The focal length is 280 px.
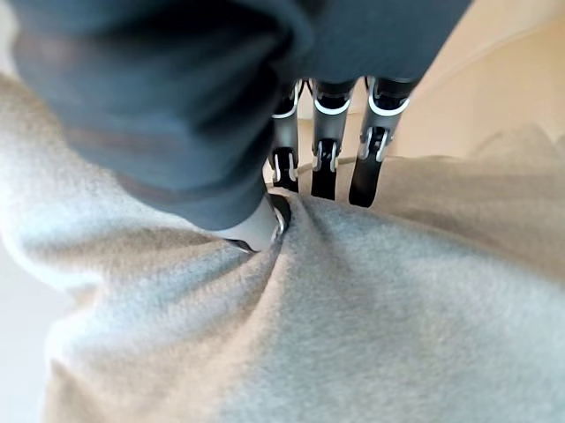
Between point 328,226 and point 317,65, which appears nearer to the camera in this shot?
point 317,65

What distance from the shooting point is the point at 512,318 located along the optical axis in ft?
0.391

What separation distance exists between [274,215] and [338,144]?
54mm

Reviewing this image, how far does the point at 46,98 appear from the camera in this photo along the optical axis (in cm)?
4.8

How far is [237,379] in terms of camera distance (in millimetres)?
100

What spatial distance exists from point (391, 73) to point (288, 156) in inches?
2.29

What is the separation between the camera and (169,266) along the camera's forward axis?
0.102m

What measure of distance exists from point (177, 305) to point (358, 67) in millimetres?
97

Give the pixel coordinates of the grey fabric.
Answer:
(352, 308)

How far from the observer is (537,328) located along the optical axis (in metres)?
0.117

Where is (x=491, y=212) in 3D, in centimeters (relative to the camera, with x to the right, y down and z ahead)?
(11.0, -0.6, 13.9)

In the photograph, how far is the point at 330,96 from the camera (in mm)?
111

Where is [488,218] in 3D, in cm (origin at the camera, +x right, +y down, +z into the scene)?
(10.7, -0.3, 13.8)

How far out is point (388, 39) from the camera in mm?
65

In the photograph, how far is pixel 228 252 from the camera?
0.106 metres

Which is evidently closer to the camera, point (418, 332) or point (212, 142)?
point (212, 142)

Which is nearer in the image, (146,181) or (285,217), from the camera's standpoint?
(146,181)

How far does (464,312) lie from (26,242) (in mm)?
177
